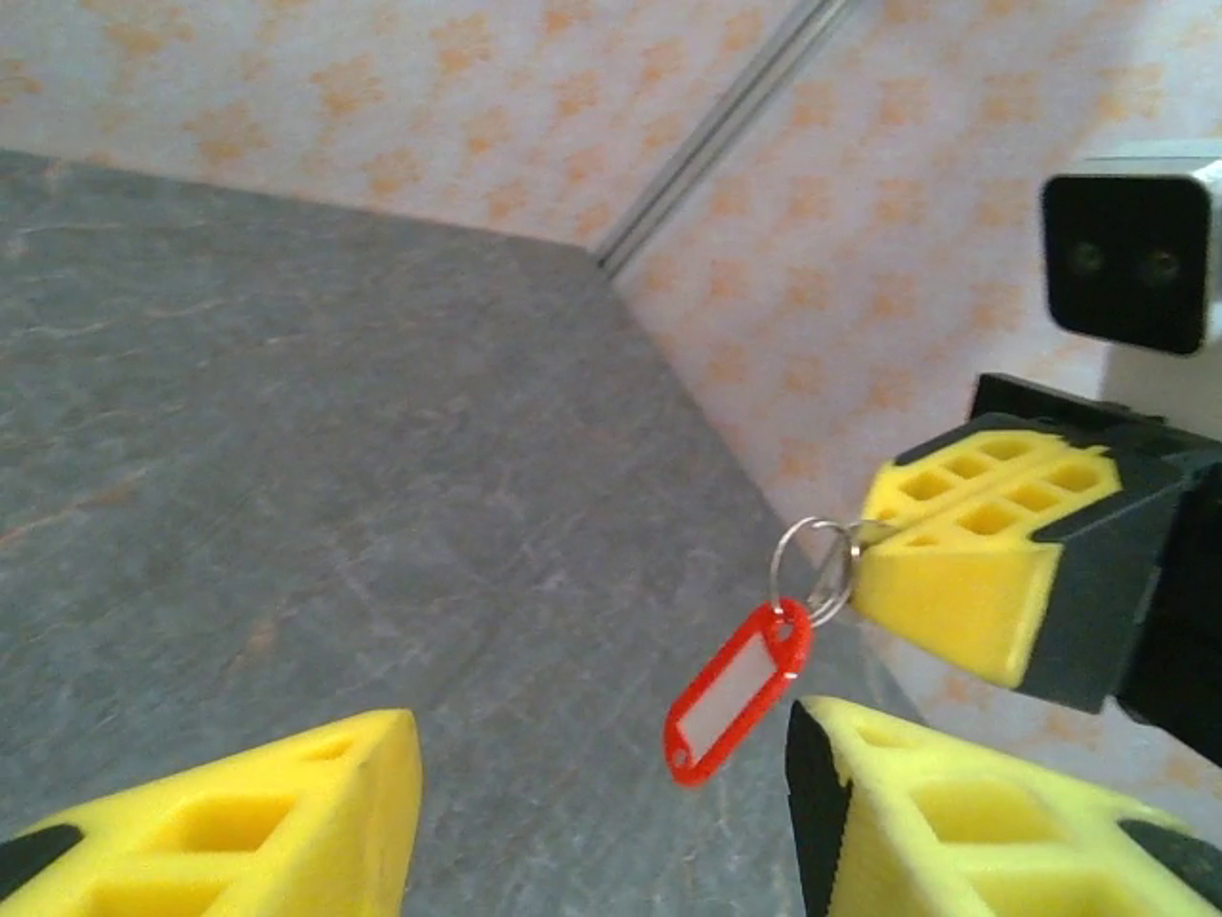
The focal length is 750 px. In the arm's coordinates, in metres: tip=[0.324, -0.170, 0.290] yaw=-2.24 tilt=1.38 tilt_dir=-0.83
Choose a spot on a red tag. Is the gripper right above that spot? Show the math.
Red tag: at (718, 707)
Spot straight below the gripper: below the picture
Error right in the picture ~ 0.054 m
Error up in the picture ~ 0.040 m
Picture right, in the arm's axes = (cos(yaw), sin(yaw)) = (cos(-2.24), sin(-2.24)) = (-0.620, -0.784)
Picture up, in the arm's axes = (-sin(yaw), cos(yaw)) = (0.784, -0.620)
Move = error right * picture right + error up * picture up = 0.054 * (-0.620, -0.784) + 0.040 * (0.784, -0.620) = (-0.002, -0.067) m
New position = tip + move = (0.324, -0.170) + (-0.002, -0.067) = (0.322, -0.237) m
Length of the move = sqrt((-0.002)**2 + (-0.067)**2) = 0.067 m
Lined up (within 0.02 m)? 0.067 >= 0.02, so no
